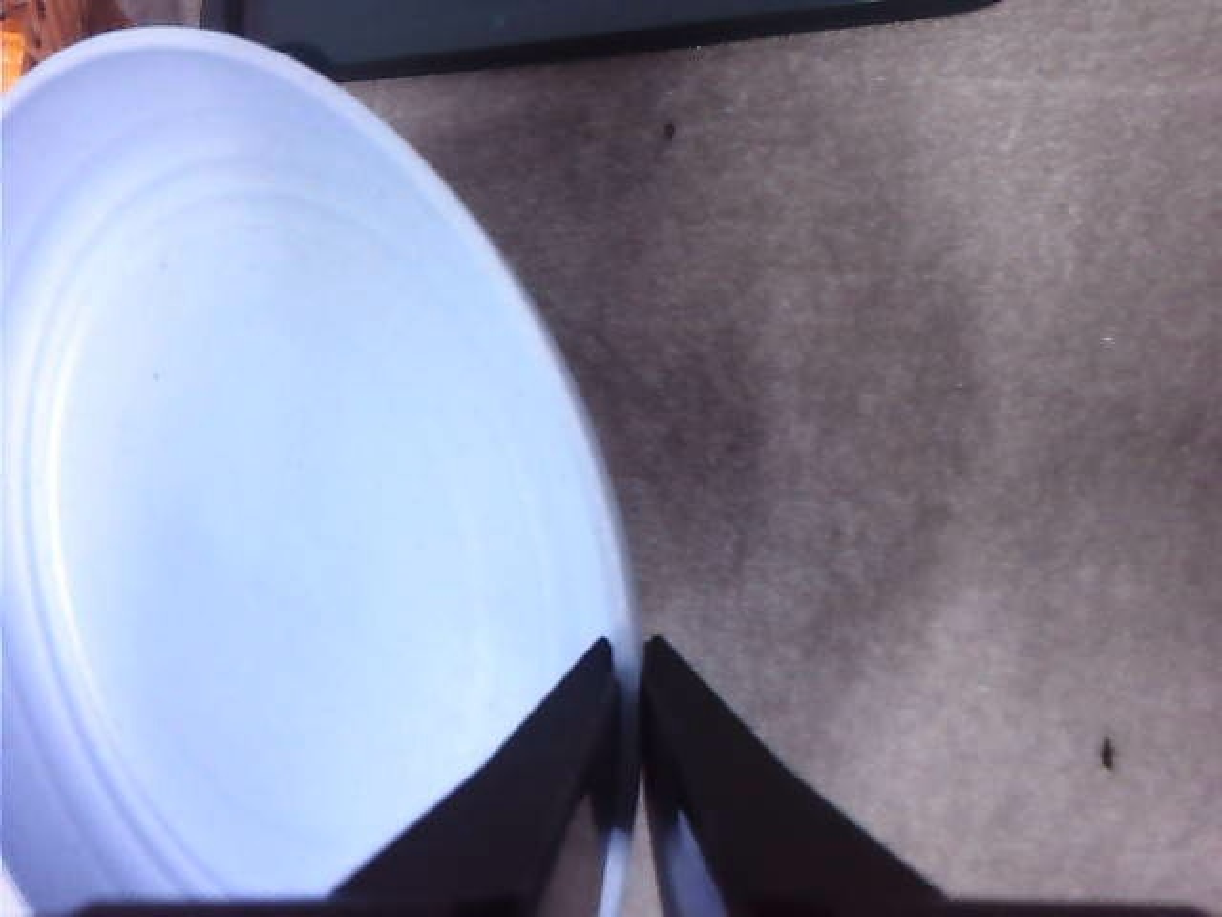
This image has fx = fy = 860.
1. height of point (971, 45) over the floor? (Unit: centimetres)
0.0cm.
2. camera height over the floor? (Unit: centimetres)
18.9cm.
